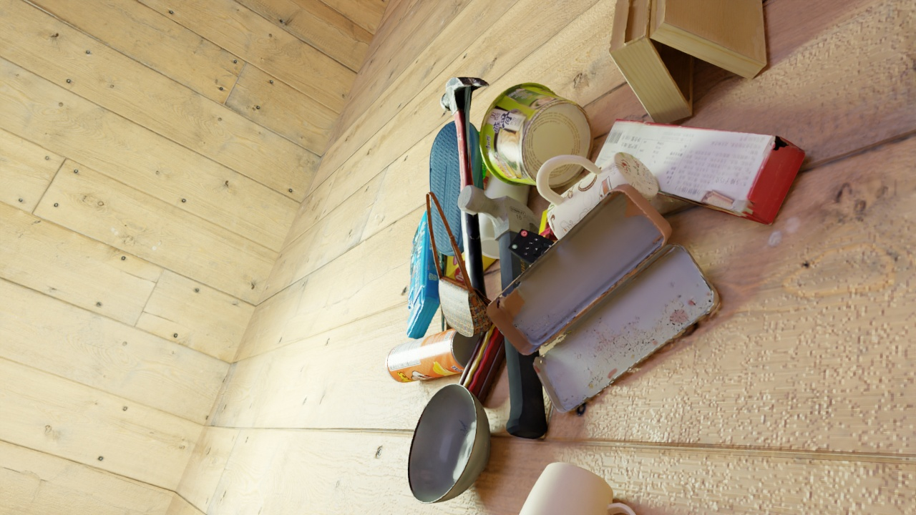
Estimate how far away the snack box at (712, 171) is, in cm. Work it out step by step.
Opposite edges: (608, 134), (791, 186)
Actual size parallel to the image plane ≈ 20.1 cm
Size in the image = √((791 − 608)² + (186 − 134)²) = 190 px
Focal length ≈ 660 px
Depth = focal length × actual size ÷ size in the image = 660 × 20.1 ÷ 190 = 69.8 cm
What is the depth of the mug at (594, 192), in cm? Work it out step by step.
Opposite edges: (547, 223), (655, 177)
Actual size parallel to the image plane ≈ 12.4 cm
Size in the image = √((655 − 547)² + (223 − 177)²) = 117 px
Depth = focal length × actual size ÷ size in the image = 660 × 12.4 ÷ 117 = 69.9 cm
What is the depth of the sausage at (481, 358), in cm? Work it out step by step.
Opposite edges: (498, 330), (470, 393)
Actual size parallel to the image plane ≈ 9.0 cm
Size in the image = √((498 − 470)² + (393 − 330)²) = 69 px
Depth = focal length × actual size ÷ size in the image = 660 × 9.0 ÷ 69 = 86.1 cm
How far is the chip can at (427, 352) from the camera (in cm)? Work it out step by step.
Opposite edges: (386, 359), (474, 350)
Actual size parallel to the image plane ≈ 13.1 cm
Size in the image = √((474 − 386)² + (359 − 350)²) = 88 px
Depth = focal length × actual size ÷ size in the image = 660 × 13.1 ÷ 88 = 98.2 cm
